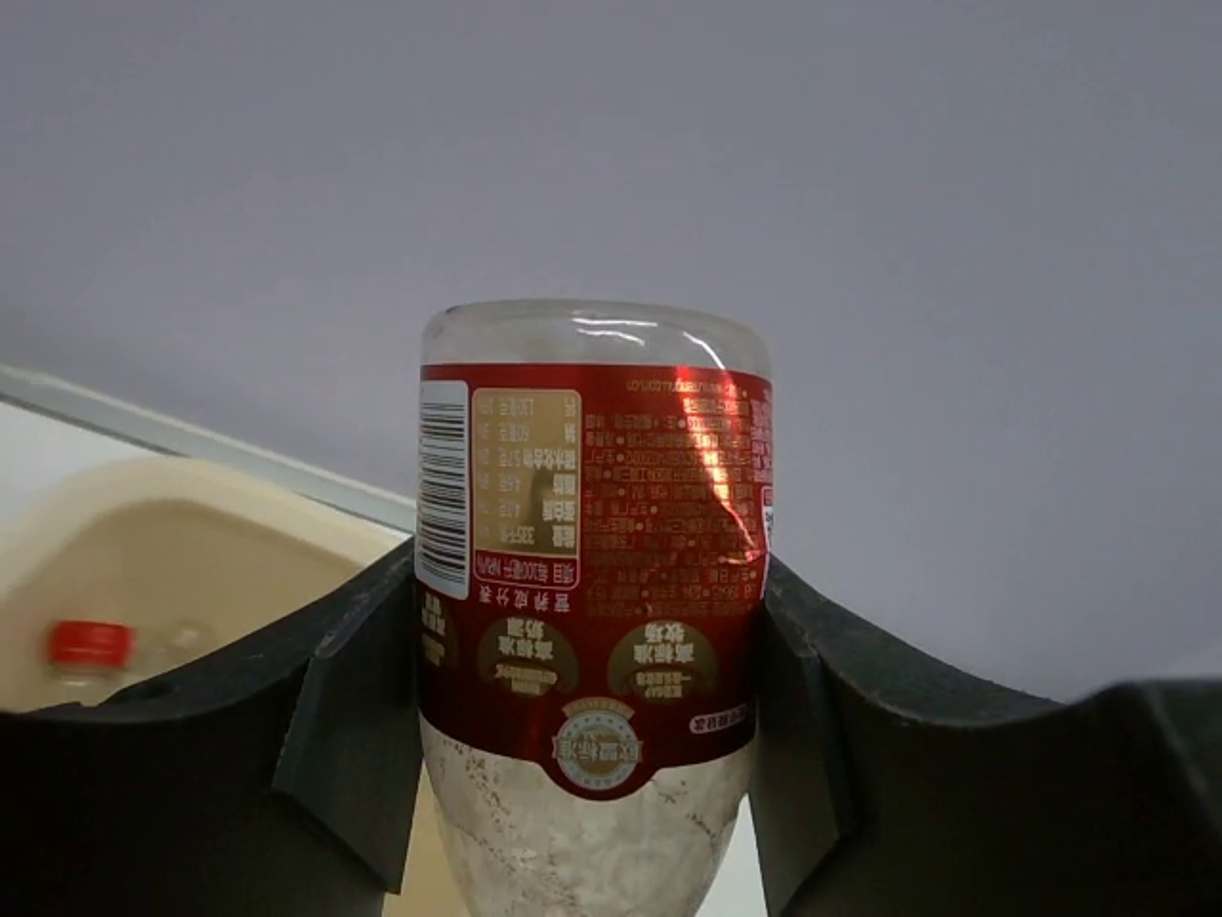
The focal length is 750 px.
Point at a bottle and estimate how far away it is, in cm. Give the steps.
Location: (596, 501)
Edge pixels: (419, 608), (760, 608)
Span in the image = 760 - 419 = 341 px
Actual span ≈ 4.7 cm
Distance = focal length * actual span / span in the image = 750 * 4.7 / 341 = 10.3 cm
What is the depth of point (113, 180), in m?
0.457
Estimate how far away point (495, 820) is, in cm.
9.8
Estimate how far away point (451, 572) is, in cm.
10.0
